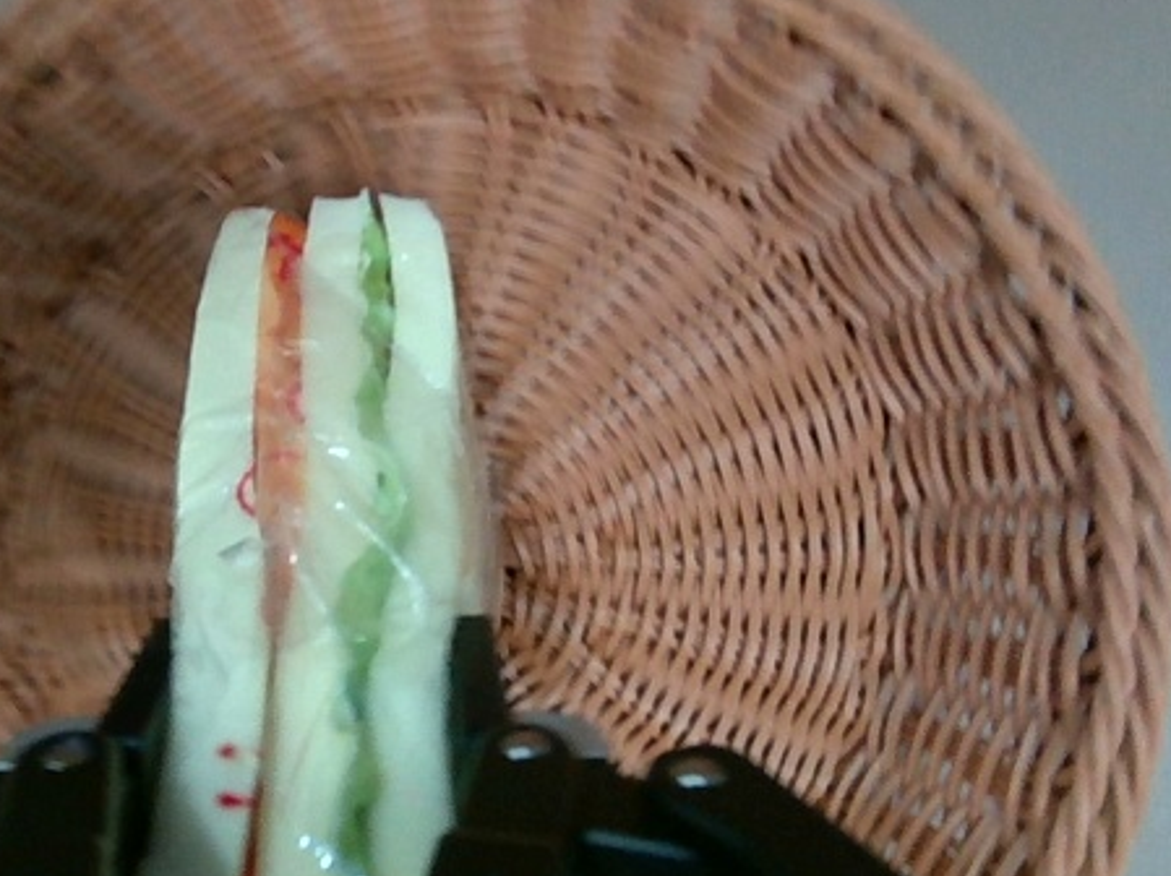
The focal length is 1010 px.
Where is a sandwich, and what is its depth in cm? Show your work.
Position in the image: (327, 564)
Edge pixels: (174, 559), (485, 586)
Size in the image = √((485 - 174)² + (586 - 559)²) = 312 px
True size ≈ 4.8 cm
Distance = focal length · true size / size in the image = 1010 · 4.8 / 312 = 15.5 cm
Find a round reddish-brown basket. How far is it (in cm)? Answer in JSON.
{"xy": [820, 434], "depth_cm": 23.5}
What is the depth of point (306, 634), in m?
0.142
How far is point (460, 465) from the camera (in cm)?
16.7
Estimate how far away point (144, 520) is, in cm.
25.3
